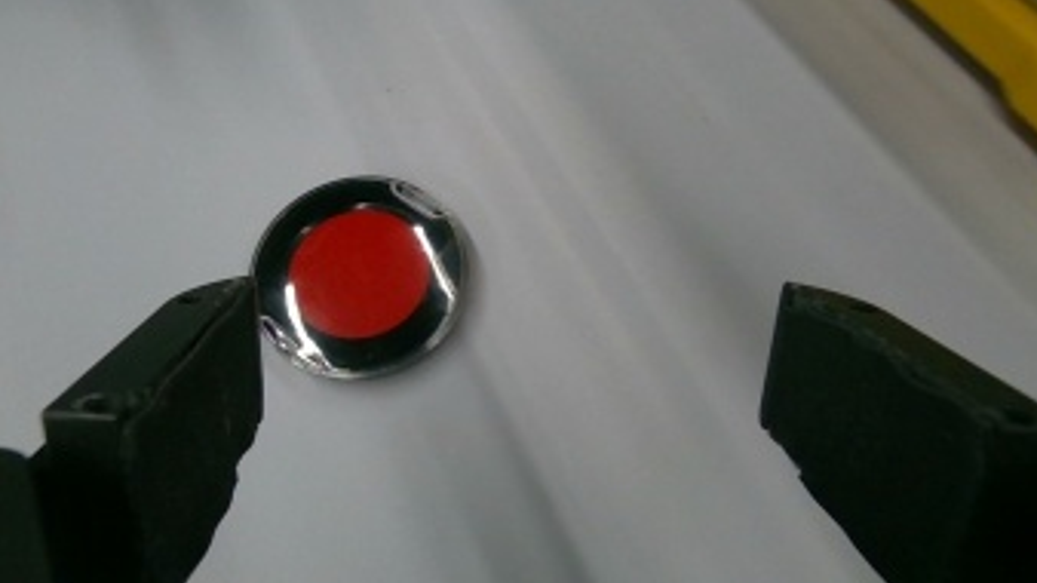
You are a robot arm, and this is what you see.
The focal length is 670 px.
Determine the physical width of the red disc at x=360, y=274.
1.5 inches
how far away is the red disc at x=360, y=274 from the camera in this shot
7.5 inches
